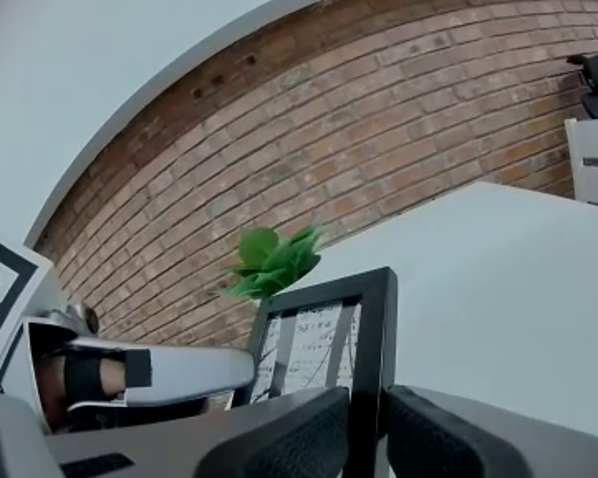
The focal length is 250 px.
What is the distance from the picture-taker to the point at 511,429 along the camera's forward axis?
0.044 meters

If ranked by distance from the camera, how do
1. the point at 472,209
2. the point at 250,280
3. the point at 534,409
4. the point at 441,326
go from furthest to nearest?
1. the point at 472,209
2. the point at 250,280
3. the point at 441,326
4. the point at 534,409

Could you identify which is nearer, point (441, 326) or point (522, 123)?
point (441, 326)

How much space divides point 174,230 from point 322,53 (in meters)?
0.744

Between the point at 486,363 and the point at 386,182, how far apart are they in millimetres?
639

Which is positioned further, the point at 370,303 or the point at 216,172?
the point at 216,172

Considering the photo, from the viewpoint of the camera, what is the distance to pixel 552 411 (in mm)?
81

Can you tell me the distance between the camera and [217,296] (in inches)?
36.84

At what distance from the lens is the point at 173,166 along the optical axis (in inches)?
33.26

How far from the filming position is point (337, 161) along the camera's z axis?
733 mm

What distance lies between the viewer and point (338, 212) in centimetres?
76.9

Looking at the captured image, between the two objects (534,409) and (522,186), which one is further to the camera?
(522,186)

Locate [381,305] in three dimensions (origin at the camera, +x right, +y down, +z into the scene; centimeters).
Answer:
(4.1, 3.4, 12.0)

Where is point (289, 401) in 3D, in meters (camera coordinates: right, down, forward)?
(-0.007, 0.063, 0.089)

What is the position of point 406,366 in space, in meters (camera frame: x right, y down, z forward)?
(0.096, 0.120, 0.199)

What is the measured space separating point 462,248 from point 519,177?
569 mm

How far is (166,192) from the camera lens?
2.864 ft

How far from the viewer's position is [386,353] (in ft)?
0.353

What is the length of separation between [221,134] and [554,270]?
87.4cm

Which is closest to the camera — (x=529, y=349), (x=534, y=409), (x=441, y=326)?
(x=534, y=409)

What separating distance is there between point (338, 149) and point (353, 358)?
0.697 metres

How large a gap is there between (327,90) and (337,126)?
113 mm

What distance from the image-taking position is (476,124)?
0.610 m
